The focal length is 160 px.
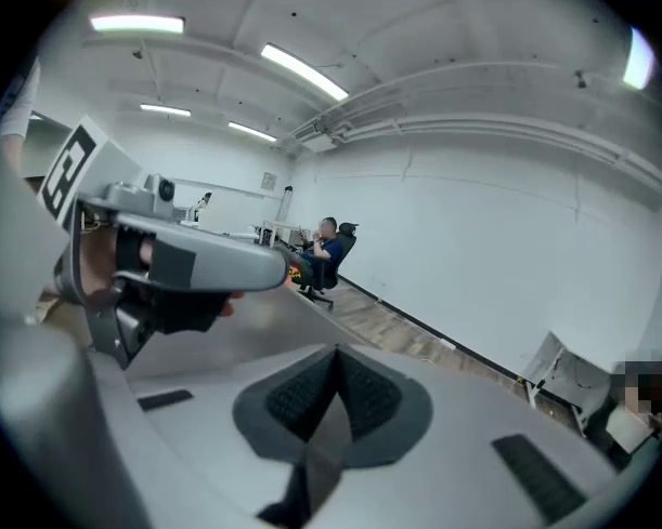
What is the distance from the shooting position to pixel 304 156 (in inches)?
181.68

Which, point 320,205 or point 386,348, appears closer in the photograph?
point 386,348

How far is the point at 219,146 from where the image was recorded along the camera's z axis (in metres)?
3.584

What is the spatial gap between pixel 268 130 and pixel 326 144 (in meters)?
1.821

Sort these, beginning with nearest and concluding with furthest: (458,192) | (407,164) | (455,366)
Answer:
(455,366) < (458,192) < (407,164)

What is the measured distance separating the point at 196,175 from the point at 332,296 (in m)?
4.999

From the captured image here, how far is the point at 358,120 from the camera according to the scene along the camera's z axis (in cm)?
255.2

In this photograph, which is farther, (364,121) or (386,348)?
(364,121)

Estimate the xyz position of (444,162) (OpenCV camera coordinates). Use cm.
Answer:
(162.2, -147.6, 180.9)

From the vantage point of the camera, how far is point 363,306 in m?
2.347

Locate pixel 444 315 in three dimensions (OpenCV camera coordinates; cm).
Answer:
(152.4, 69.0, 185.8)

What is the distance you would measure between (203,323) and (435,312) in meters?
2.479

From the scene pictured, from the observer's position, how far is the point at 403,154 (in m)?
2.288

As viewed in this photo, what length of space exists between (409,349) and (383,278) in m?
1.254

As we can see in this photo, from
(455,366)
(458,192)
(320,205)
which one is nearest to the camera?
(455,366)

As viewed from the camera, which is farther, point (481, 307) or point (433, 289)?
point (433, 289)

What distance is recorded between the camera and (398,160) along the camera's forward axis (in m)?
2.373

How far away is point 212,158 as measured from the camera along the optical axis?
3629mm

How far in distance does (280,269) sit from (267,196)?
5.837m

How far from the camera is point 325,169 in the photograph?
3822 millimetres

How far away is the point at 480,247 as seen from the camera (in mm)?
1539

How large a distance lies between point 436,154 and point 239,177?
200.90 inches

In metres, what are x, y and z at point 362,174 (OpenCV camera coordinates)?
(0.610, -1.783, 2.942)
